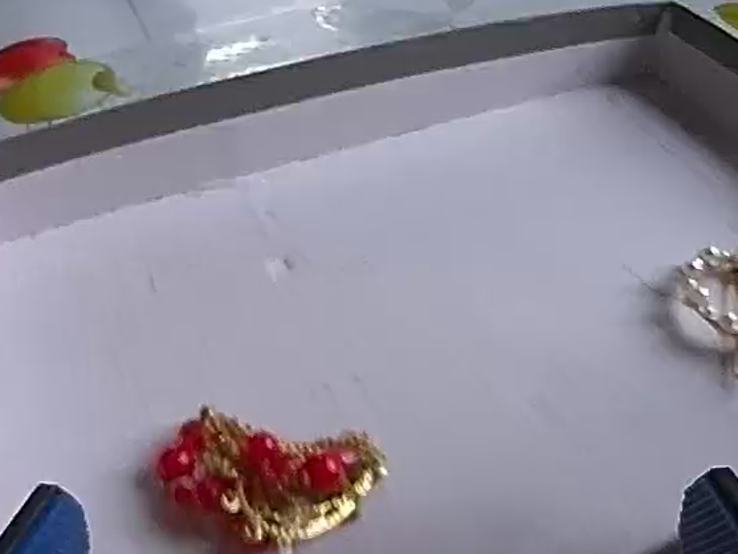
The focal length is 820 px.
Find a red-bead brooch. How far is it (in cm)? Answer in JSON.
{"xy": [272, 472], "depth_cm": 17.6}
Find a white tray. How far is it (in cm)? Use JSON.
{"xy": [253, 178], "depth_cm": 27.8}
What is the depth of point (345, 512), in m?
0.181
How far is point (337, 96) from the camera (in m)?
0.278
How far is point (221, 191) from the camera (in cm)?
27.4
